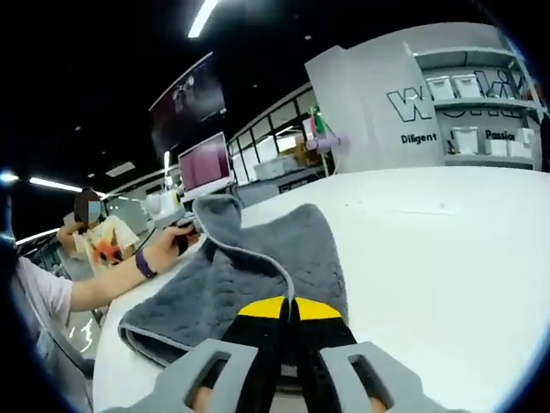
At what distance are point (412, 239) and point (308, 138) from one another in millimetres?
4021

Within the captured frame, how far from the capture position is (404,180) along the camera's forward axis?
1.741 ft

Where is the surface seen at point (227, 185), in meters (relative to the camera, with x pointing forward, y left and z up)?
(0.775, 0.261, 0.137)

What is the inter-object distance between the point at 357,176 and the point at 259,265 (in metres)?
0.772

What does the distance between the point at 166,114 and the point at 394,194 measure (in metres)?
1.109

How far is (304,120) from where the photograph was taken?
3.660 meters

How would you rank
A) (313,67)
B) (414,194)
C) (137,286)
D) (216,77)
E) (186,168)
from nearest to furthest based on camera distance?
(137,286)
(414,194)
(216,77)
(186,168)
(313,67)

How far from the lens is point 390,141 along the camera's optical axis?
83.29 inches

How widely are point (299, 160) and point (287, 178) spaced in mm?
657

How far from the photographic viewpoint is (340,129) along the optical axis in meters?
2.431

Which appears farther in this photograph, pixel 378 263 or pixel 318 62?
pixel 318 62

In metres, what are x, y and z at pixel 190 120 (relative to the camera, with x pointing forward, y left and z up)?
(0.694, 0.456, 0.454)

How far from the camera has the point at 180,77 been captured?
60.7 cm

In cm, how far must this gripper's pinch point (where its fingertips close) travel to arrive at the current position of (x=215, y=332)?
9.1

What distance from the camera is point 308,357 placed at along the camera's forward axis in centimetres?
6.2

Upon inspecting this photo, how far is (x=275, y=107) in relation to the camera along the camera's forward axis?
13.283ft

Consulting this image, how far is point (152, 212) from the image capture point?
300 mm

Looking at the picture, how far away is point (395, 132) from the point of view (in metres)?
2.007

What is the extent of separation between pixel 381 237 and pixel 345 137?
2.607 meters

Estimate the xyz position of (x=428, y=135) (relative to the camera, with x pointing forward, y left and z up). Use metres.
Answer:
(1.658, -1.863, 1.054)

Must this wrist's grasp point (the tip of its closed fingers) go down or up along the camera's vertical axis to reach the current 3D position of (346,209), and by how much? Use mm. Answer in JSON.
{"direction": "up", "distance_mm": 71}

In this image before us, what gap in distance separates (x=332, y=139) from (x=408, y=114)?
119.3cm

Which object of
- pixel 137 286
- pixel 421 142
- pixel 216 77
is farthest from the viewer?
pixel 421 142

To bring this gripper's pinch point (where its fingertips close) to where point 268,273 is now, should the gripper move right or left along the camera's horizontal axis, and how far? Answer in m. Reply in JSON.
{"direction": "left", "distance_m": 0.032}

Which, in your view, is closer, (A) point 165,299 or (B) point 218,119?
(A) point 165,299

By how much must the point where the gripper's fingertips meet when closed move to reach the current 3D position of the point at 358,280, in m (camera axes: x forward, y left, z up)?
(0.052, -0.068, -0.015)

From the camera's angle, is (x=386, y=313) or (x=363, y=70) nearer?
(x=386, y=313)
